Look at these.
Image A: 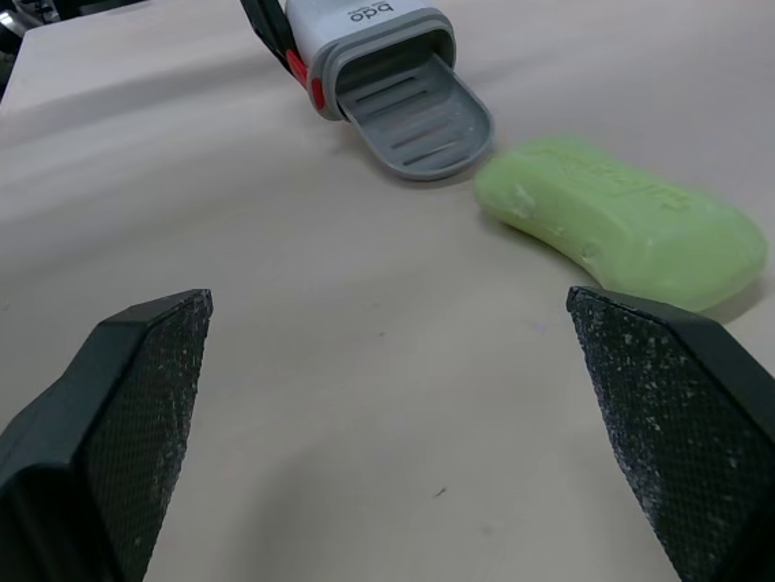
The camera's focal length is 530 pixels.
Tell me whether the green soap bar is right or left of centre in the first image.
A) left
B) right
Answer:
B) right
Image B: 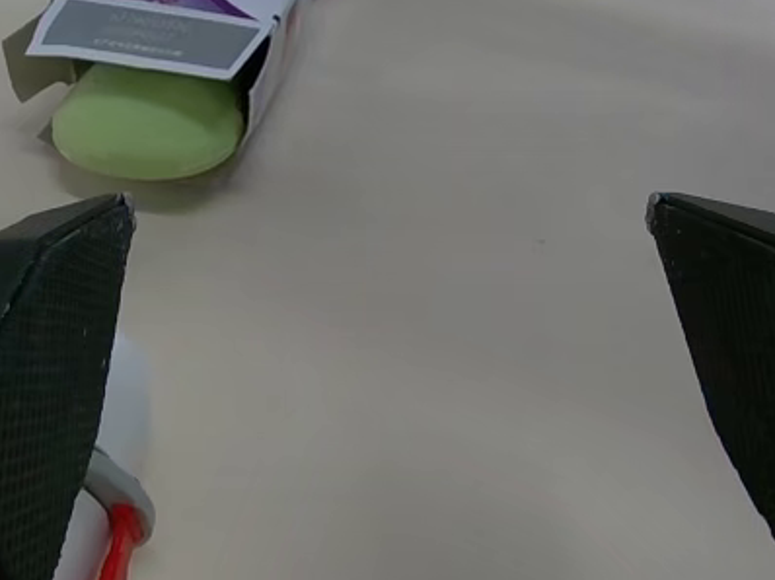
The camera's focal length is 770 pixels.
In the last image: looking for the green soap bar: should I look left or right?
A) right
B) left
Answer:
B) left
